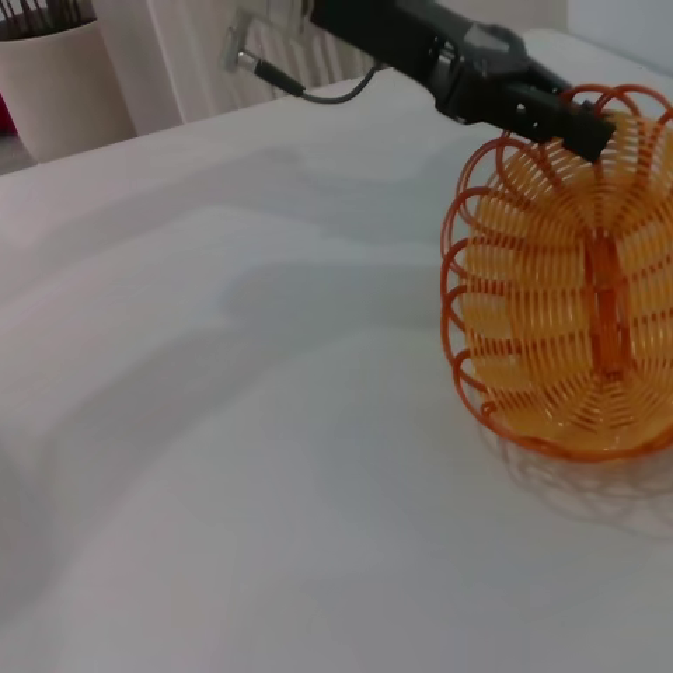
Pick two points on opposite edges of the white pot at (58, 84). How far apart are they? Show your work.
True span ≈ 23.3 cm
Edge pixels: (8, 108), (112, 71)
Span in pixels = sqrt((112 - 8)^2 + (108 - 71)^2) = 110 px
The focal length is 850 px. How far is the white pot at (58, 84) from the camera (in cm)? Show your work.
Distance from the camera = focal length * true span / span in pixels = 850 * 23.3 / 110 = 180.0 cm
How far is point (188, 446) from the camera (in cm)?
39.9
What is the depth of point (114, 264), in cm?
55.9
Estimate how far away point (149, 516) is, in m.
0.365
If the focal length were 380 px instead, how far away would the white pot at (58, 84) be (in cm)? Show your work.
Distance from the camera = focal length * true span / span in pixels = 380 * 23.3 / 110 = 80.5 cm
